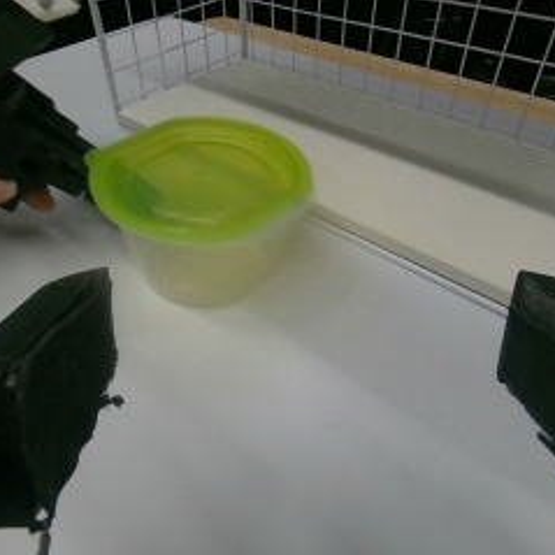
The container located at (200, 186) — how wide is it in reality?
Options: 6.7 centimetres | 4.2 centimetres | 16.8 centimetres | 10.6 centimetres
10.6 centimetres
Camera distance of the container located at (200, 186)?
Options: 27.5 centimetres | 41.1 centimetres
27.5 centimetres
